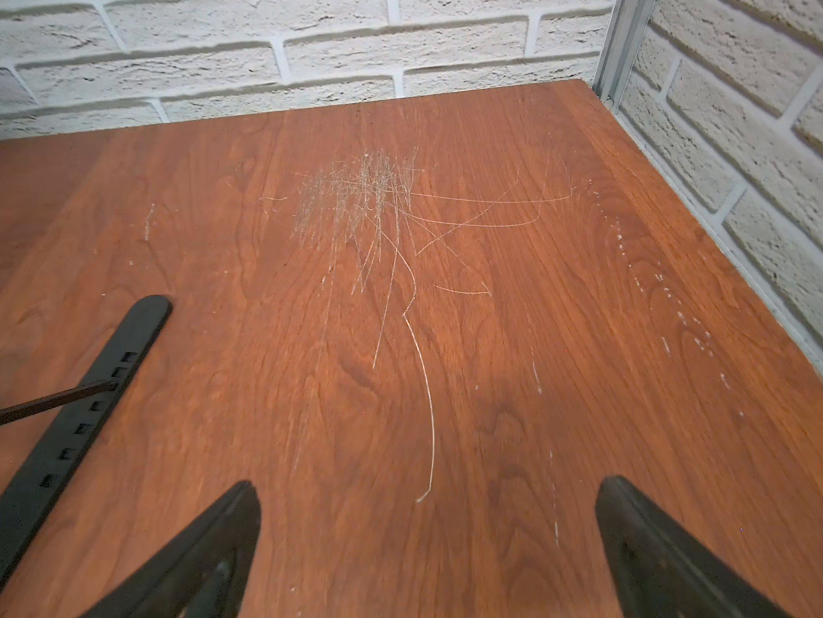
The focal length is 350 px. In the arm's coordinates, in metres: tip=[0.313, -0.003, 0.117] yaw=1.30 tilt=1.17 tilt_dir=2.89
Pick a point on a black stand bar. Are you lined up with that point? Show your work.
Black stand bar: at (14, 510)
Where the gripper would land if it went straight down: (445, 555)
Offset right in the image ~ -0.238 m
Offset up in the image ~ 0.018 m
Image right, in the arm's axes = (cos(yaw), sin(yaw)) = (cos(1.30), sin(1.30)) = (0.267, 0.964)
Image up, in the arm's axes = (-sin(yaw), cos(yaw)) = (-0.964, 0.267)
Move = offset right * image right + offset up * image up = -0.238 * (0.267, 0.964) + 0.018 * (-0.964, 0.267) = (-0.081, -0.225) m
Target = tip + move = (0.313, -0.003) + (-0.081, -0.225) = (0.232, -0.228) m
Distance to move = sqrt((-0.081)**2 + (-0.225)**2) = 0.239 m
Lined up (within 0.02 m)? 0.239 >= 0.02, so no
